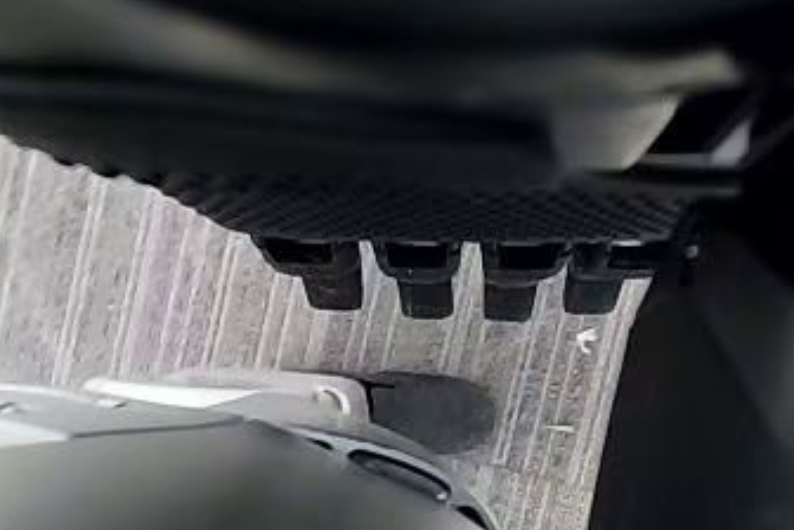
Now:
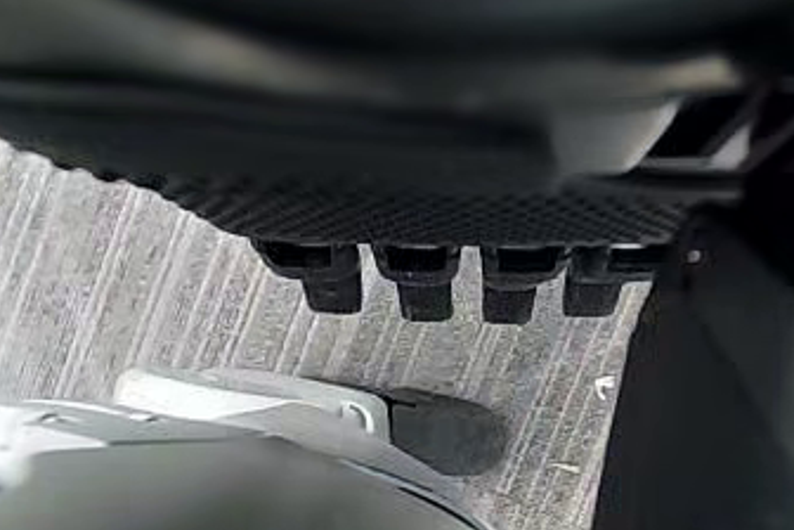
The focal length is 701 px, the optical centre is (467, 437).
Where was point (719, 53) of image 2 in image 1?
on the gripper
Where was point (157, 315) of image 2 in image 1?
[130, 336]
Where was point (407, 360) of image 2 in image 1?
[385, 346]
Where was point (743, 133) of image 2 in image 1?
on the gripper
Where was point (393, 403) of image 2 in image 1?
[372, 386]
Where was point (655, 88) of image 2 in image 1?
on the gripper
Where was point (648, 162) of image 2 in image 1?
on the gripper
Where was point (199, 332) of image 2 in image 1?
[174, 347]
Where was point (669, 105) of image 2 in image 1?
on the gripper
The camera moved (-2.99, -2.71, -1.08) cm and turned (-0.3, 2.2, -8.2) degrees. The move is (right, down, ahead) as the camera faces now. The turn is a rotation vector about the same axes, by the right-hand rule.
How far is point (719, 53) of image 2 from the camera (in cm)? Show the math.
In image 1: it moves with the camera, so can't triangulate
Depth ≈ 4.7 cm
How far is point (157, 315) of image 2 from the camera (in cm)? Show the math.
In image 1: (130, 336)
Lens distortion: small
With the camera's turn undone = (130, 336) rotated by (0.3, -2.2, 8.2) degrees = (115, 280)
Shift in x = 115 − 157 = -42 px
Pixels from centre = 115 − 467 = -352 px
Depth = (focal length × move right − pixels from centre × move ahead) / shift = (701 × (-2.99) − (-352) × (-1.08)) / (-42) = (-2095.99 − 380.16) / (-42) = -2476.15 / (-42) = 59.0 cm
